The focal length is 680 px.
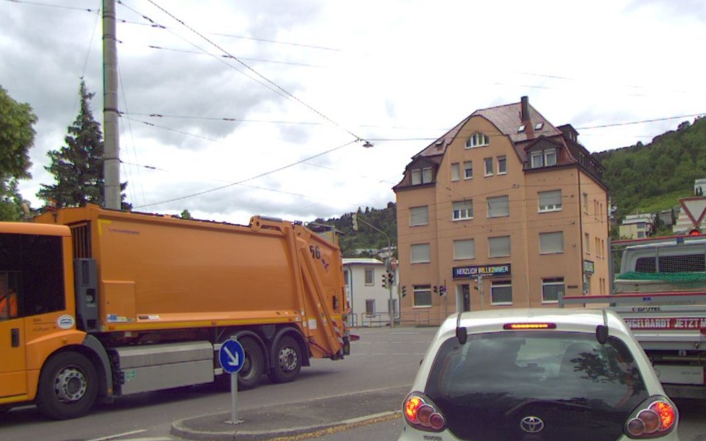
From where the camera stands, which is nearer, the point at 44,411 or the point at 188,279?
the point at 44,411

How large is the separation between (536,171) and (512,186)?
209 cm

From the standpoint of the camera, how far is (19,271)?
9792 millimetres

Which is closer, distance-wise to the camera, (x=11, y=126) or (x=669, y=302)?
(x=669, y=302)

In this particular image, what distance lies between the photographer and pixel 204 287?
12391 millimetres

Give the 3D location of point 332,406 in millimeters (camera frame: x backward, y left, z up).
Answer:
(-9013, 282, -2435)

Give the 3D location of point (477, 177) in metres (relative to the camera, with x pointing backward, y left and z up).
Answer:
(-57.20, -10.27, 3.30)

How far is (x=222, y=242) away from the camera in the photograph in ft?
42.5

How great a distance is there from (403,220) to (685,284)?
50526mm

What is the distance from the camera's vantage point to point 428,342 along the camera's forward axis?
3980 mm

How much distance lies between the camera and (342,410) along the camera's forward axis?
8.70 m

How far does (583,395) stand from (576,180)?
2138 inches

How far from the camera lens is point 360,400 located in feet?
30.8

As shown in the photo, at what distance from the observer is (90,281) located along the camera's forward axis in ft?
34.4

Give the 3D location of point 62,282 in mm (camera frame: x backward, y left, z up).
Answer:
(-10140, 4465, -910)

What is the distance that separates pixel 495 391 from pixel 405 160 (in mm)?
57440

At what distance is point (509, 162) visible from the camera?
5602cm

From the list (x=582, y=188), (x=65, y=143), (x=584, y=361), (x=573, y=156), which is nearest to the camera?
(x=584, y=361)

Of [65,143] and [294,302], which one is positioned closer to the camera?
[294,302]

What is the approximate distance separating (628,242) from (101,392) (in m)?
8.70

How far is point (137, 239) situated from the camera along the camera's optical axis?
11.2m

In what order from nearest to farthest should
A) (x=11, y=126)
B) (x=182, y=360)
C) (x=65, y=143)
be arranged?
1. (x=182, y=360)
2. (x=11, y=126)
3. (x=65, y=143)

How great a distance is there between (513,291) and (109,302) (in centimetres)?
4761
